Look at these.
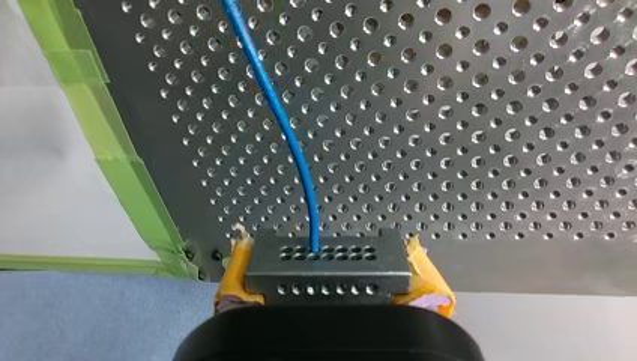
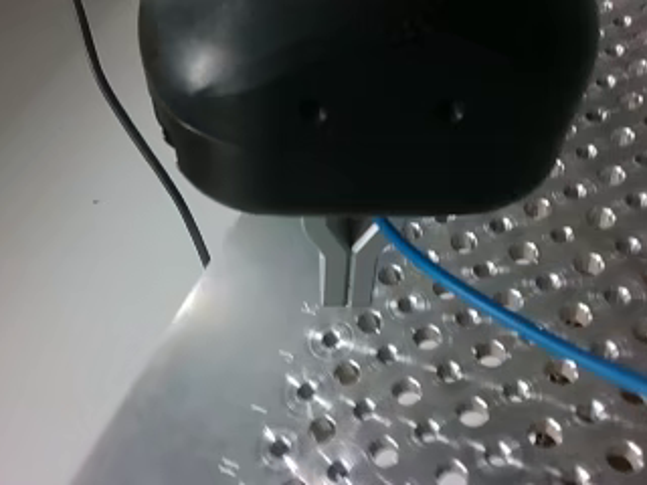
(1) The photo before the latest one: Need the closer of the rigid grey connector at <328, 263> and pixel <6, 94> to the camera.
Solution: the rigid grey connector at <328, 263>
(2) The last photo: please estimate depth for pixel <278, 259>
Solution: 23.5 cm
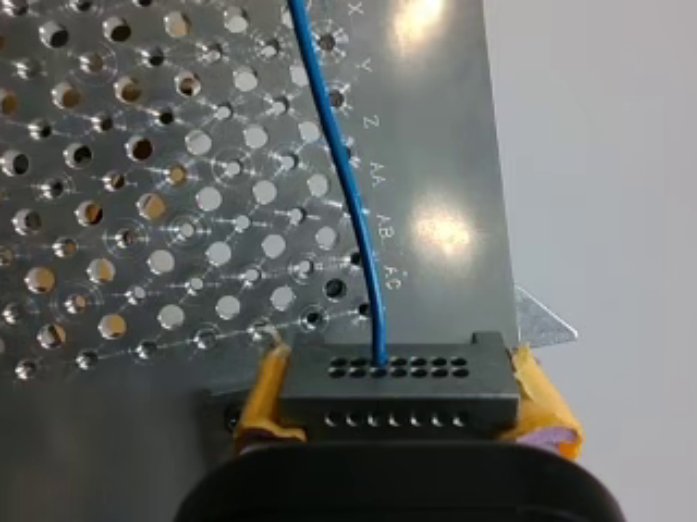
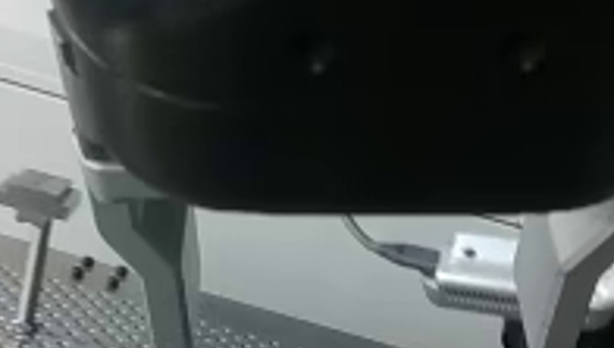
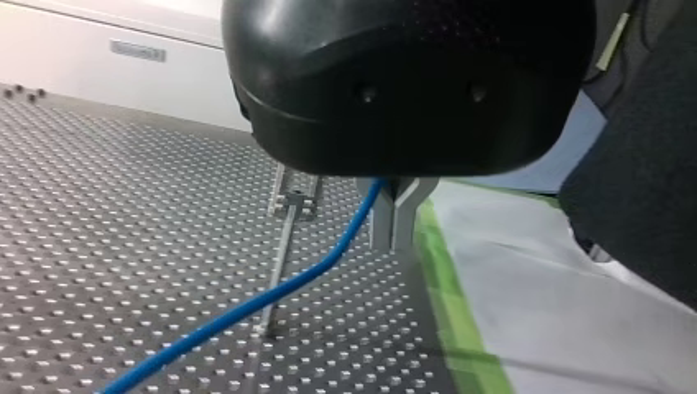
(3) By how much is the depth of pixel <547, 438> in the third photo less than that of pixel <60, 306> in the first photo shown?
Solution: 44.1 cm
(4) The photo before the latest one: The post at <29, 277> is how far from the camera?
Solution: 64.1 cm
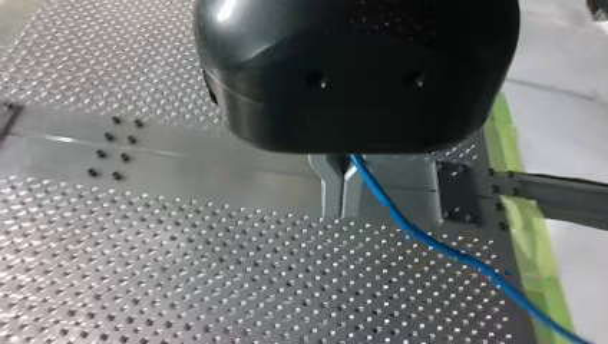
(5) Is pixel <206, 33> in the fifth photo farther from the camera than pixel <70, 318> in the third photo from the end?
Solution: yes
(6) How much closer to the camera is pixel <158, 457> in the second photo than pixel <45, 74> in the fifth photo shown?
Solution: 93.4 cm
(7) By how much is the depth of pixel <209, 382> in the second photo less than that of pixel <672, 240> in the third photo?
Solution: 8.9 cm
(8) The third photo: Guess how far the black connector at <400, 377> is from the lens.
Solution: 11.6 cm
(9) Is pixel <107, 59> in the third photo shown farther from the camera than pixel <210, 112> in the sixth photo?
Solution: no
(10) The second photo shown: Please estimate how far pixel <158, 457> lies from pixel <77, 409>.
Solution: 92.3 cm
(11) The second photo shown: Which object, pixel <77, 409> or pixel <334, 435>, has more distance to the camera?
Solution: pixel <77, 409>
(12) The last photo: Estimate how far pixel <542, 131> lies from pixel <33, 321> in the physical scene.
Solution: 72.7 cm
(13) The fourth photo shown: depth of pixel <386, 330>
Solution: 127.5 cm
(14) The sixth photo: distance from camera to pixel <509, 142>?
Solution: 66.3 cm
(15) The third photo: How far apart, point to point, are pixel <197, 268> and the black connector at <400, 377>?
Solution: 14.2 cm
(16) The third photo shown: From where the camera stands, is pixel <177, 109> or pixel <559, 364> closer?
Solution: pixel <177, 109>
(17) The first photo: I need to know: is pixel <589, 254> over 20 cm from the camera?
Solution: yes
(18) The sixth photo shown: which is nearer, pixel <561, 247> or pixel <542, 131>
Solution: pixel <561, 247>
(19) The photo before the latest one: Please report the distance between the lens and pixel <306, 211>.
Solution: 35.0 cm
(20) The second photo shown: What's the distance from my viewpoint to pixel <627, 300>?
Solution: 19.2 cm
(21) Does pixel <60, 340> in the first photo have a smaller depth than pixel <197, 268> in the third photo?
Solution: no
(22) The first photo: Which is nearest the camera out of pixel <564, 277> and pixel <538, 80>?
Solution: pixel <538, 80>
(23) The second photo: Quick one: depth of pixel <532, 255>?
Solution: 20.9 cm
